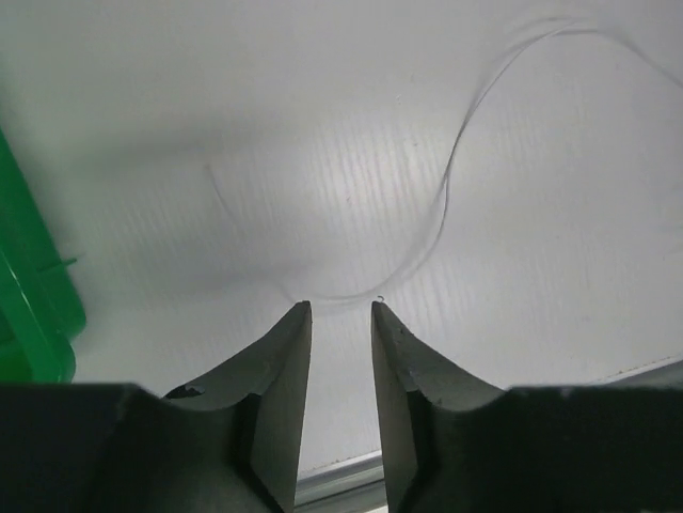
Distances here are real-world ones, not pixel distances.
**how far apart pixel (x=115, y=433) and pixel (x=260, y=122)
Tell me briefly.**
Around 20.1 cm.

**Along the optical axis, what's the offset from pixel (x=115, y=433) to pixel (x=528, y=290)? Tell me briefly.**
Approximately 22.1 cm.

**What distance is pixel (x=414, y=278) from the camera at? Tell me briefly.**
About 24.0 cm.

